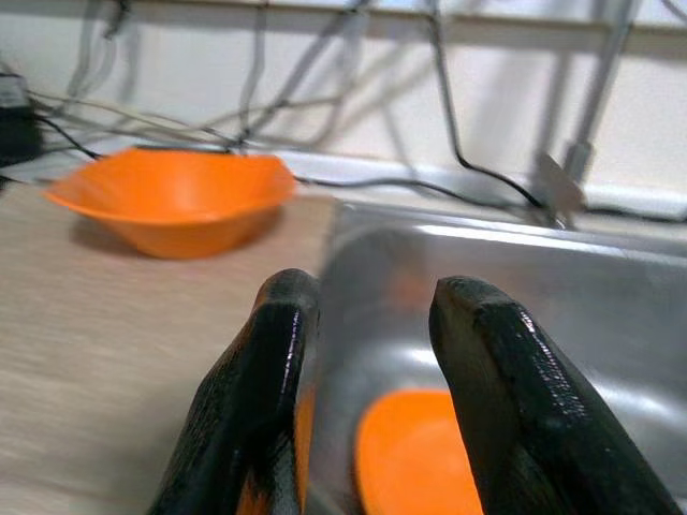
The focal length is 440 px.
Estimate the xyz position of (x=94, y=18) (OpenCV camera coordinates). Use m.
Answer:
(-0.302, -0.283, 0.527)

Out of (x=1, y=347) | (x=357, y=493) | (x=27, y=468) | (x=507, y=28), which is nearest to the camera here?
(x=27, y=468)

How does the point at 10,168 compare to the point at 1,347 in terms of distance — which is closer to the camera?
the point at 1,347

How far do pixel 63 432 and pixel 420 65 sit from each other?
0.459 m

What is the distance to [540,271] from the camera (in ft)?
1.446

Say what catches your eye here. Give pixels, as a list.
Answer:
- dish (413,456)

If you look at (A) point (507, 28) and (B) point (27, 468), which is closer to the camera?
(B) point (27, 468)

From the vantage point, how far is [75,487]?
15.1cm

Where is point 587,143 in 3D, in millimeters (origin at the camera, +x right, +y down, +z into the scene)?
(242, -106, 424)

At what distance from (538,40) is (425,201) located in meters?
0.202

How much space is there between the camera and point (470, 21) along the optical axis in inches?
17.49

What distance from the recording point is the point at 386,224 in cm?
44.2

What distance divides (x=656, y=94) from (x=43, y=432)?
0.575 m

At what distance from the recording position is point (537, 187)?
1.620 ft

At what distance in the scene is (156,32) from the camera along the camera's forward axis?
52.0 cm

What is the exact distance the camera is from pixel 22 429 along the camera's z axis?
17.4 centimetres

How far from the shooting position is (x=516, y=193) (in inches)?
19.72

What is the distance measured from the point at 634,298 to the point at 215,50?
1.753 feet
